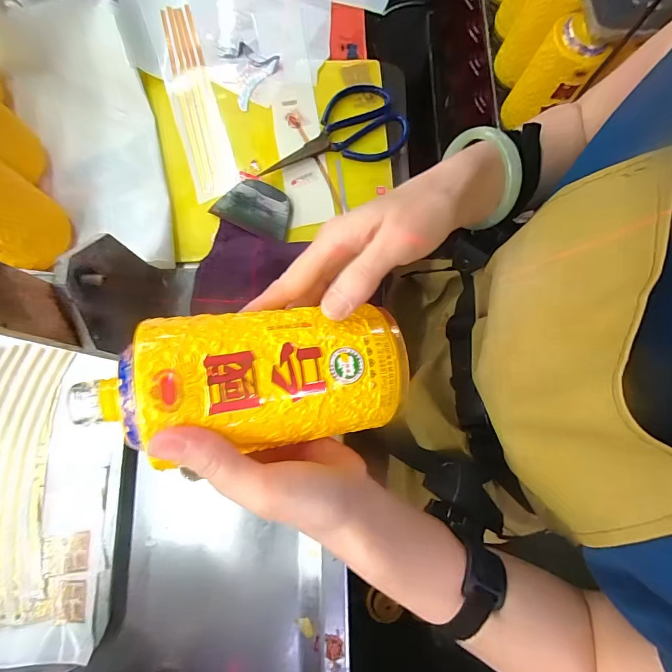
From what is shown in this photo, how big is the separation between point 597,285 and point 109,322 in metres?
0.34

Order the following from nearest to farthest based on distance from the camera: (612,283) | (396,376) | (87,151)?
(612,283) → (396,376) → (87,151)

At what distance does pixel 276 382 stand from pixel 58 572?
0.32m

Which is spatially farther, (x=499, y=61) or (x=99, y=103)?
(x=499, y=61)

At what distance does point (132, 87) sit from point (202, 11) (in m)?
0.14

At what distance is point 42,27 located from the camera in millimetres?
405

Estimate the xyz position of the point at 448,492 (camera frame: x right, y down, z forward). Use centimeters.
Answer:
(8.2, 11.5, 26.7)

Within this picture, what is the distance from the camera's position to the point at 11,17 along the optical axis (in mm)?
393

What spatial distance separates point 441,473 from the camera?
0.906 feet

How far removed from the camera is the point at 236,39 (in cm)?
44.7

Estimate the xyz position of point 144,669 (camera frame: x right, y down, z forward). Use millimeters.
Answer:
(-170, 296, 323)

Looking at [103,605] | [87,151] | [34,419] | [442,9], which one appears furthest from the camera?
[442,9]

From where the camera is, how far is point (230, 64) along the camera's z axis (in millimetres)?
437

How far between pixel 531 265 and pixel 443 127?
74.5cm

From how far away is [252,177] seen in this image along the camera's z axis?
1.321 feet

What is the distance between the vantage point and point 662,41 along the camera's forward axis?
25.3cm

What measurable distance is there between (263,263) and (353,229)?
0.486 feet

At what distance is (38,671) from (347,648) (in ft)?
0.84

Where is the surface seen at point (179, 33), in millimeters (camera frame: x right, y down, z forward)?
(-191, -369, 444)

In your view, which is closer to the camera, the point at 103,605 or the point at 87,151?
the point at 103,605

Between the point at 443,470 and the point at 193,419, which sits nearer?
the point at 193,419

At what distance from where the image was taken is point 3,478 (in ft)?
1.14

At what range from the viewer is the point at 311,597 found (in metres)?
0.33
